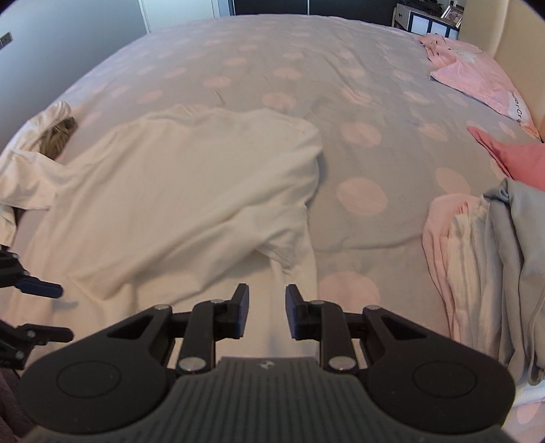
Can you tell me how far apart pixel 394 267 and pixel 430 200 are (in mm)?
121

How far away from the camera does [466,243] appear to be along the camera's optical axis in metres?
0.205

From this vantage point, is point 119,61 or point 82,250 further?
point 119,61

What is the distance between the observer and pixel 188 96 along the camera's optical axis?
461 mm

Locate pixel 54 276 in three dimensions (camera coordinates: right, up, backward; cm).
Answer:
(-29.8, -6.4, -25.2)

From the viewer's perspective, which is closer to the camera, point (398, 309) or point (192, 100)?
point (398, 309)

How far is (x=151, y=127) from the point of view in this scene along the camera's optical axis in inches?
15.96

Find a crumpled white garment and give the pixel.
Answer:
[30,170]

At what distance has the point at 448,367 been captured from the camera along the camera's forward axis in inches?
1.75

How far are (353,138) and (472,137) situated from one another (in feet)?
0.943

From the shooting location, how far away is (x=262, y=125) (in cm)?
38.7

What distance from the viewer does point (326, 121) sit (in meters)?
0.389

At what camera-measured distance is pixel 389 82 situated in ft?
1.602

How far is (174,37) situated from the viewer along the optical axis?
83.4 cm

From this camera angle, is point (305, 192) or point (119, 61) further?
point (119, 61)

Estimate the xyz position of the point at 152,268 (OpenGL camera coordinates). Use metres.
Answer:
(-0.133, -0.043, -0.261)

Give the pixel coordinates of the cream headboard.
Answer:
[510, 34]

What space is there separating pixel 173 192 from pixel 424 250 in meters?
0.318

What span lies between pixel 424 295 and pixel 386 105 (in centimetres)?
37.5

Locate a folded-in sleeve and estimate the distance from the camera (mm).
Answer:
(290, 245), 268 mm
